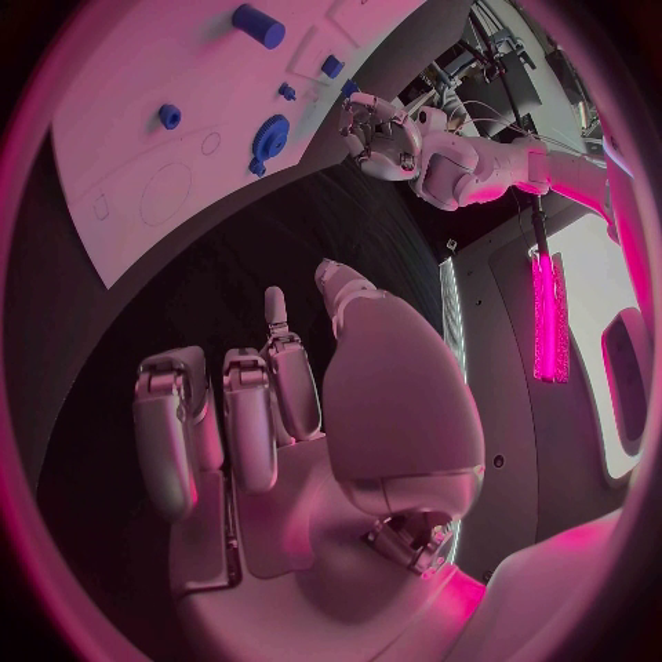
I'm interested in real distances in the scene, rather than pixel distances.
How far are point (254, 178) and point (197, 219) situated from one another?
0.108 meters

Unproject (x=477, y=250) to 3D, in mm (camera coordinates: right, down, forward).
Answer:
(2033, -861, 1906)

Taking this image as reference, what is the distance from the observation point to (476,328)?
1.402 m

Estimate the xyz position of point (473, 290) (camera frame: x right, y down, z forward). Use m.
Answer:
(1.641, -0.358, 1.661)

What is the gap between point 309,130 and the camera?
0.880ft

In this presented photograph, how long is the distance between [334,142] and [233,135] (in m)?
0.407

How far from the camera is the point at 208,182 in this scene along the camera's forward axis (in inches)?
6.87

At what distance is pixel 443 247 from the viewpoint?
237.9cm

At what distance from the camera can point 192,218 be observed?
213mm

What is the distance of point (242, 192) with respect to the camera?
0.940 ft

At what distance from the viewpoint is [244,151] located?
0.186 meters

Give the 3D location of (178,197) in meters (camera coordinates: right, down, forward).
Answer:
(-0.162, -0.117, 0.146)

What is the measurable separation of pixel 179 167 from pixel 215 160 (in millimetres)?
50

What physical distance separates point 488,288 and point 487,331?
0.482m

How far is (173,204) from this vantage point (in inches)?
5.68

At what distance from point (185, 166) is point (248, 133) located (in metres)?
0.087

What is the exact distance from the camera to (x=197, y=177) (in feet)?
0.497
